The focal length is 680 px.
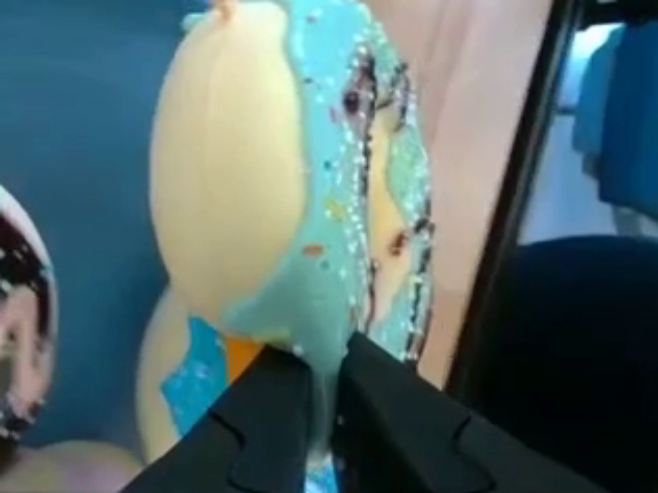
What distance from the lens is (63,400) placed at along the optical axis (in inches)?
6.35

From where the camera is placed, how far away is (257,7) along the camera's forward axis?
98mm

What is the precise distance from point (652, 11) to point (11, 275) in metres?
0.54

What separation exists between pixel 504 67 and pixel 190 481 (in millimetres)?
307

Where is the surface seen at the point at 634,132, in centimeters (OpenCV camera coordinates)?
(54.6, -20.9, 131.5)

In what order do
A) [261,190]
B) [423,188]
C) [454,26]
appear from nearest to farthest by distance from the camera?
[261,190] → [423,188] → [454,26]

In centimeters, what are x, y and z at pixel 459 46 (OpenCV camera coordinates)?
(5.4, -8.6, 29.9)

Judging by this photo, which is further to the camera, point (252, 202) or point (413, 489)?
point (252, 202)

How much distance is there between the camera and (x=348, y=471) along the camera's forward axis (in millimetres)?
90

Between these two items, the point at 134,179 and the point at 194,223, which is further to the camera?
the point at 134,179

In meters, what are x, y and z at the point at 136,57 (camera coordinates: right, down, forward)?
(-0.044, -0.043, 0.148)

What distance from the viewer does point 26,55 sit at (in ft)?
0.42

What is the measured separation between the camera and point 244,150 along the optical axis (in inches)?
3.62

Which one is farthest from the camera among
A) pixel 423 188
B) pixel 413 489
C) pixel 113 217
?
pixel 113 217

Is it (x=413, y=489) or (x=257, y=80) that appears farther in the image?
(x=257, y=80)

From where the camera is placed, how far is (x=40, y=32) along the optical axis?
0.13 m

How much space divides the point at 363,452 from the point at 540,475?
0.080ft

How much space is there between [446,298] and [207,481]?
0.27m

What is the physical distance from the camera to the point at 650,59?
1314mm

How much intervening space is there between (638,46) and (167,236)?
140.8 centimetres

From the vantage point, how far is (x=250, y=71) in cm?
9.4

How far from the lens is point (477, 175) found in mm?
325

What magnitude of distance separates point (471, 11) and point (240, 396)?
0.27m
